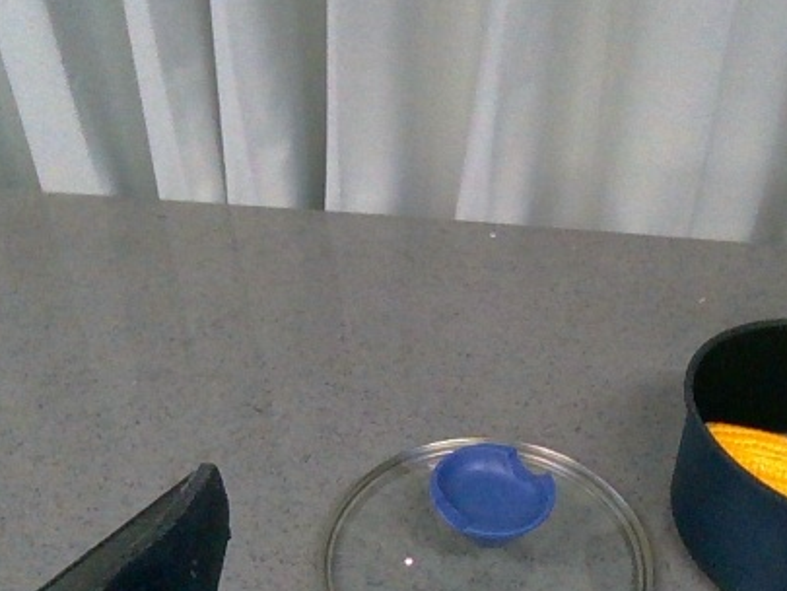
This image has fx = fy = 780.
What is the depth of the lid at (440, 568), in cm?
39.5
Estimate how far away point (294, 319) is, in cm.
60.3
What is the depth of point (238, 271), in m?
0.672
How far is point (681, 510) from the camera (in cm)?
41.1
